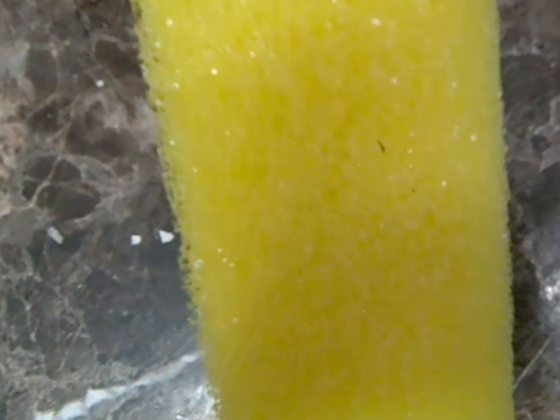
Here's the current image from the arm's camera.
The 3D distance between the spot at <197, 141> and the spot at <422, 278> comes to 64 mm.
The distance from the spot at <171, 208> to the spot at <146, 7> is 44 mm.
The camera is separated from the spot at <379, 232> by 114 mm.
The 3D distance between the spot at <379, 232> and the spot at <134, 88> comes to 68 mm.
When the spot at <475, 74> and the spot at <134, 88> are compared by distance to the camera, the closer is the spot at <475, 74>.
The z-distance from the camera to the spot at <197, 141> is 123 mm.
